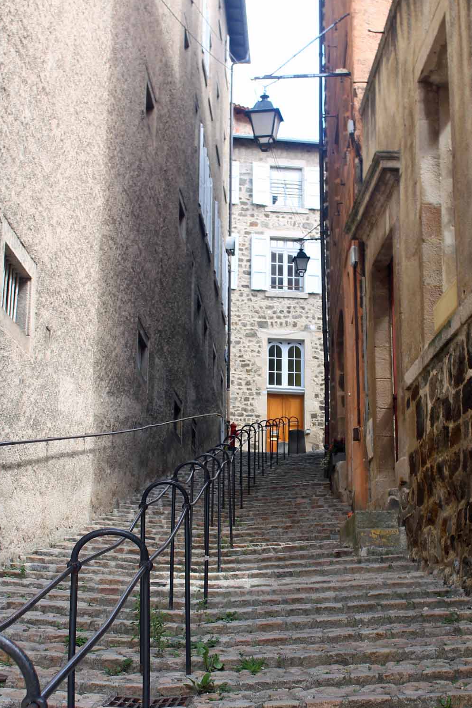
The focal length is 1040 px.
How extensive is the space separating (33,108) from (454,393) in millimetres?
3790

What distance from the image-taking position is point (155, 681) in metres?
4.65

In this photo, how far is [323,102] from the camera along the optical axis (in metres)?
16.5

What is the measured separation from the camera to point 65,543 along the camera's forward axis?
8.17 m

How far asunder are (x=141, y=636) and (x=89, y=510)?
5.90 metres

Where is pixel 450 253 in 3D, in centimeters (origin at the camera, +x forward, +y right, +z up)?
(762, 158, 74)

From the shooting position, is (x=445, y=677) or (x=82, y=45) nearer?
(x=445, y=677)

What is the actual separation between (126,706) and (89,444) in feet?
17.4

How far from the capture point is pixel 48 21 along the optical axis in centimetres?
837

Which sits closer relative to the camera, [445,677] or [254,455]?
[445,677]

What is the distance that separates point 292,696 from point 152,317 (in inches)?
352

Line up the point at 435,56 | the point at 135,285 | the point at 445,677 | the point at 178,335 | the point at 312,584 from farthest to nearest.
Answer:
the point at 178,335 → the point at 135,285 → the point at 435,56 → the point at 312,584 → the point at 445,677

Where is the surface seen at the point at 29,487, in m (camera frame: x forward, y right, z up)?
(7.74, -1.53, -0.99)

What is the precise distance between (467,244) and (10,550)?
373cm

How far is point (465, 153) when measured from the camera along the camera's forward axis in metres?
6.52

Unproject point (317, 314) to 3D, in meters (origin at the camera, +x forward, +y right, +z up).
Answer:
(27.26, 2.13, 1.04)

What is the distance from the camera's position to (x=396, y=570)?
7266 mm

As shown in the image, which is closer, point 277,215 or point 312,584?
point 312,584

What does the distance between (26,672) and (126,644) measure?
10.8ft

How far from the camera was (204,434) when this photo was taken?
1899cm

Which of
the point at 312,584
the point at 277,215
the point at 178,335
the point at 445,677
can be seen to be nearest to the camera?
the point at 445,677

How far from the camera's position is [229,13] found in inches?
1001

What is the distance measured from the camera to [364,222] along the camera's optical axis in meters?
10.2
